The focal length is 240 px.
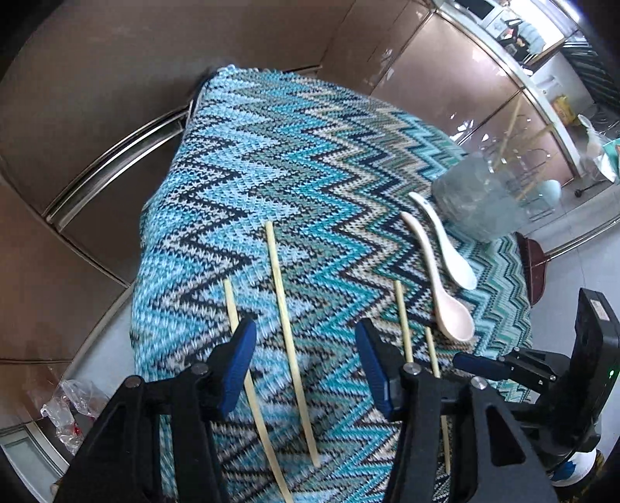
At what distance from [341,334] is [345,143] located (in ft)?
0.665

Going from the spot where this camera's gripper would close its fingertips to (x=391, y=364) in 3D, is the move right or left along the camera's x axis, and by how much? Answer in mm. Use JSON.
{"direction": "right", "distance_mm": 34}

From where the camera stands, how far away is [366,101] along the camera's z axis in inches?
11.53

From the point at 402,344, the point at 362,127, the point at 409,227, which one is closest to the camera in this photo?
the point at 402,344

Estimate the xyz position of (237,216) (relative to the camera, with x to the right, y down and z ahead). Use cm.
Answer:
(-5.3, -3.4, 17.5)

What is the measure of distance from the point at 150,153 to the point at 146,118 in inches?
2.17

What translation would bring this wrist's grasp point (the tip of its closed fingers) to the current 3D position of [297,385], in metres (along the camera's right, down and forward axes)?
(-0.007, 0.052, 0.019)

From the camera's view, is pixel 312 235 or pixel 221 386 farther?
pixel 312 235

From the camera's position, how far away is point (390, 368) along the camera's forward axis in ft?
0.272

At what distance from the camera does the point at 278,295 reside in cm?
16.6

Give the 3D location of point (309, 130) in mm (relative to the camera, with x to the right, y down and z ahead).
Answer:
(2, -143, 233)

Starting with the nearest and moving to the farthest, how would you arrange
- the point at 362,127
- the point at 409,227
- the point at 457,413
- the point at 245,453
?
the point at 457,413
the point at 245,453
the point at 409,227
the point at 362,127

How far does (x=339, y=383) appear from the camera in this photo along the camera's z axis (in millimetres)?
161

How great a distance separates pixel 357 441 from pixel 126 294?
21.76 inches

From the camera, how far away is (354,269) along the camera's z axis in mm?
197

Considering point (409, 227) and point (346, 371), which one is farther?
point (409, 227)

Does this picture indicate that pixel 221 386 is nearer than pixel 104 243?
Yes

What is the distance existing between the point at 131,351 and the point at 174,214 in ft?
1.758

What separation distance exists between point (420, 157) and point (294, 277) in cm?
26.5

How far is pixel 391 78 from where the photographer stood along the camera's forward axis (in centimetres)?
76.1

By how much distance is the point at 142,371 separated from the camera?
0.117 m

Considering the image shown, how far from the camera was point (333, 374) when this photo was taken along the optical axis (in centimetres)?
16.1

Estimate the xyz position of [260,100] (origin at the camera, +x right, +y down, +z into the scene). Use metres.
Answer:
(-0.054, -0.187, 0.228)

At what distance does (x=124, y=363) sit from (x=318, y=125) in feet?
2.216

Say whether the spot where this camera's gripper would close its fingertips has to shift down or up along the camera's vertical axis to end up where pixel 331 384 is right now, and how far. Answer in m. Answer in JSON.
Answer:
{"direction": "down", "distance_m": 0.057}

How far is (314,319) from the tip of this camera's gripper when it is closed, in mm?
42

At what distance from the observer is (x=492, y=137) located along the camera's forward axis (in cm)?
66.5
